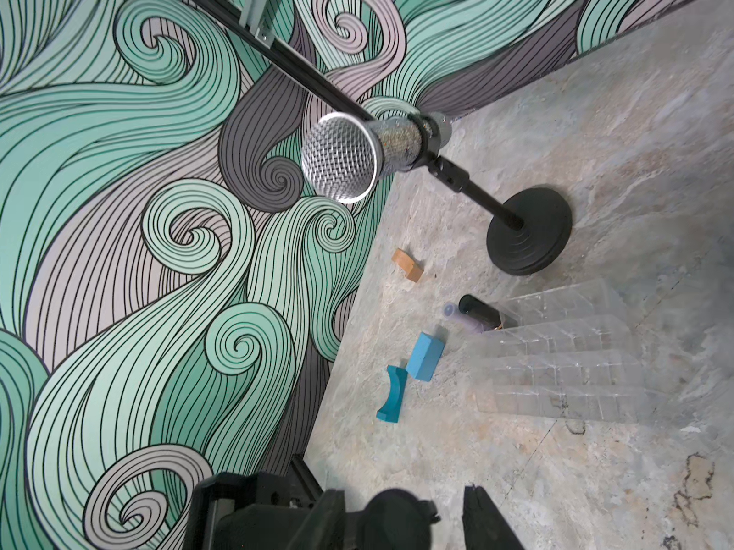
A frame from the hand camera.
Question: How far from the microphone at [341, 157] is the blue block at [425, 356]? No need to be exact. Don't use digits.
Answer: thirty centimetres

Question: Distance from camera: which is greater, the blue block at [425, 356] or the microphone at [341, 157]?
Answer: the blue block

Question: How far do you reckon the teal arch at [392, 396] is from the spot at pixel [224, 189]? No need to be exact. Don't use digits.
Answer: forty-five centimetres

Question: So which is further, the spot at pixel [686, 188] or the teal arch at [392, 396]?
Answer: the teal arch at [392, 396]

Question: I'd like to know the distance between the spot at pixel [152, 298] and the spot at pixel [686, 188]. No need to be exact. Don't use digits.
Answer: seventy centimetres

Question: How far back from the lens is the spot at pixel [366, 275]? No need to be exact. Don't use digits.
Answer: sixty-seven centimetres

